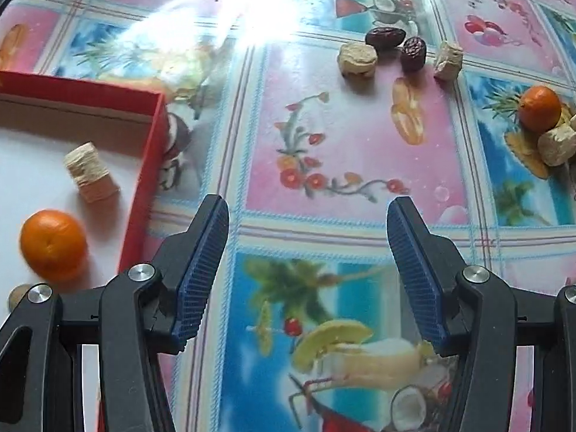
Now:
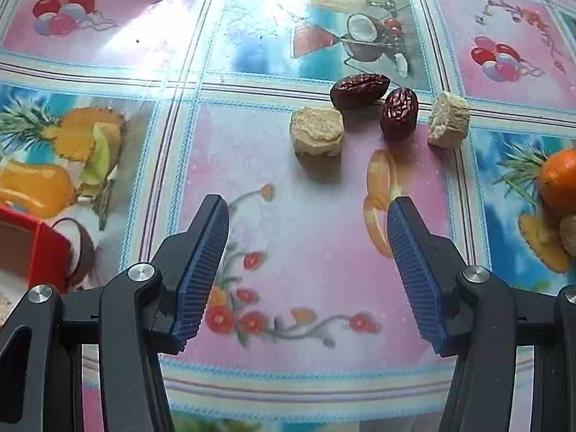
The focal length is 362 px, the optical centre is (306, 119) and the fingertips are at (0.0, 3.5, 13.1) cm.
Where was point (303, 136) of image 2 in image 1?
[349, 58]
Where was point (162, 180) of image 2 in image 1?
[246, 86]
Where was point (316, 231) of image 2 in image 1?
[359, 123]
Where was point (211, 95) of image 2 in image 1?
[279, 36]
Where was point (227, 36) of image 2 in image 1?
[287, 1]
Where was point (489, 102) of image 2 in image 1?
[478, 57]
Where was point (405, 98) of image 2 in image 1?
[417, 42]
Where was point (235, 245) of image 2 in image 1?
[302, 129]
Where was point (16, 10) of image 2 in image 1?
out of view
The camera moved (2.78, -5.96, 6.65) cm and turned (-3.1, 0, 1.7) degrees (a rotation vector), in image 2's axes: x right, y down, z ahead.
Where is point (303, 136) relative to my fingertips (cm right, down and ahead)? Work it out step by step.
Same point in image 1: (349, 58)
Lens distortion: small
Corrected for the turn = (349, 58) rotated by (3.1, 0, -1.7) degrees = (347, 36)
Disparity in y = 36 − 136 = -100 px
Pixels from centre = 36 − 119 = -83 px
Depth = (focal length × move down − pixels from centre × move ahead) ÷ disparity = (362 × (-5.96) − (-83) × 6.65) ÷ (-100) = (-2157.52 − (-551.95)) ÷ (-100) = -1605.57 ÷ (-100) = 16.1 cm
Right of the camera = (x − centre x) × depth ÷ focal length = (303 − 306) × 16.1 ÷ 362 = -0.1 cm
Down from the camera = (y − centre y) × depth ÷ focal length = (136 − 119) × 16.1 ÷ 362 = 0.8 cm
From the fingertips = (right, down, depth) − fingertips = (-0.1, 0.8, 16.1) − (0.0, 3.5, 13.1) = (-0.1, -2.7, 3.0) cm
Would the fingertips close on that exact spot? no
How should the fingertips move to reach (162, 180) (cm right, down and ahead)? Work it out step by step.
Same point in image 1: (246, 86)
Lens distortion: small
Corrected for the turn = (246, 86) rotated by (3.1, 0, -1.7) degrees = (244, 68)
Disparity in y = 68 − 180 = -112 px
Pixels from centre = 68 − 119 = -51 px
Depth = (focal length × move down − pixels from centre × move ahead) ÷ disparity = (362 × (-5.96) − (-51) × 6.65) ÷ (-112) = (-2157.52 − (-339.15)) ÷ (-112) = -1818.37 ÷ (-112) = 16.2 cm
Right of the camera ≈ -6.9 cm
Down from the camera ≈ 2.9 cm
From the fingertips = (right, down, depth) − fingertips = (-6.9, 2.9, 16.2) − (0.0, 3.5, 13.1) = (-6.9, -0.6, 3.1) cm
Would the fingertips close on that exact spot? no
